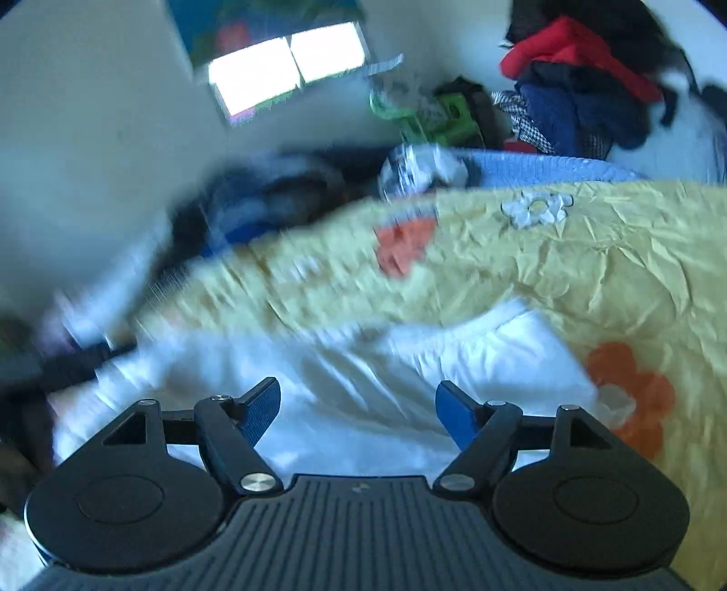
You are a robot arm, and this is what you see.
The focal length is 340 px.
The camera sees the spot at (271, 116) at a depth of 174.2 centimeters.
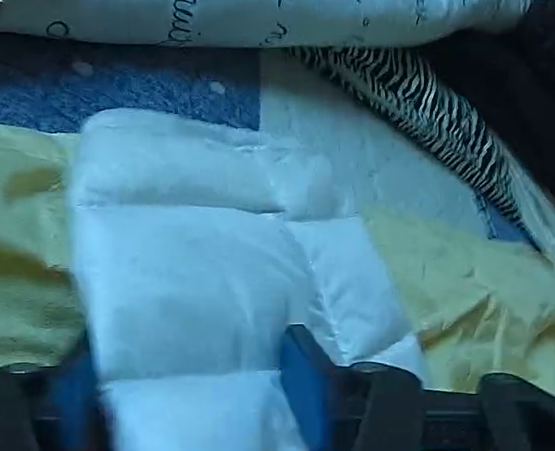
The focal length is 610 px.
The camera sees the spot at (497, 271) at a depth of 32.2 centimeters.
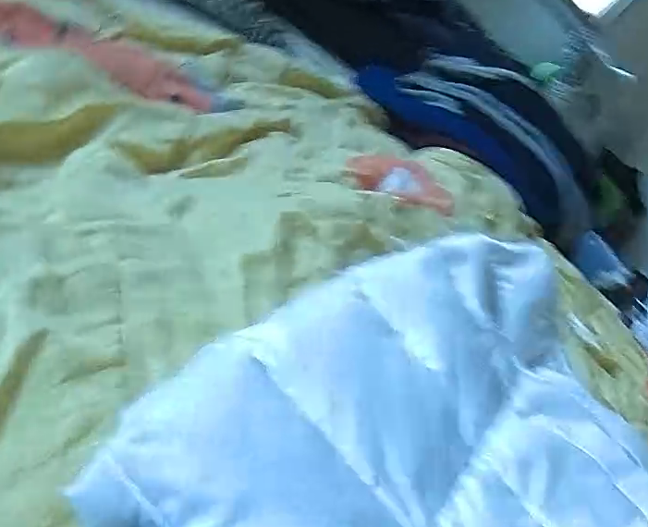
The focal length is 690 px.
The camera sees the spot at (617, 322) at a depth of 74.9 centimeters.
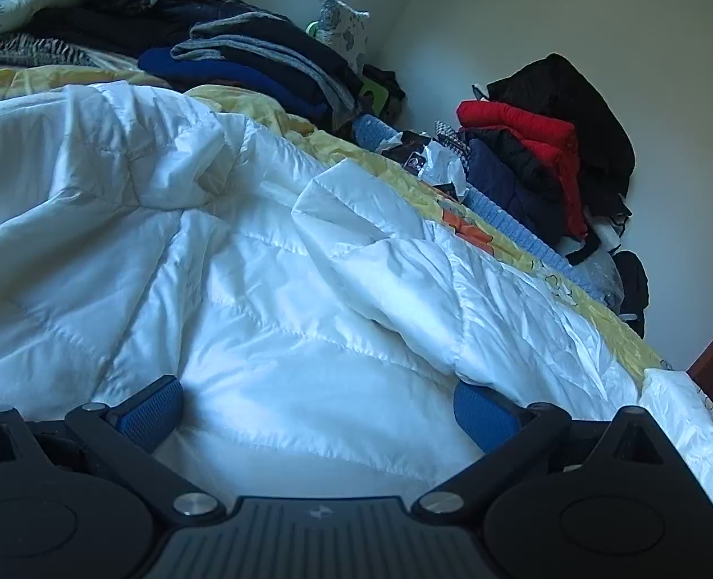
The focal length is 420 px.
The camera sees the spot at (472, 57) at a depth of 210.0 centimeters.
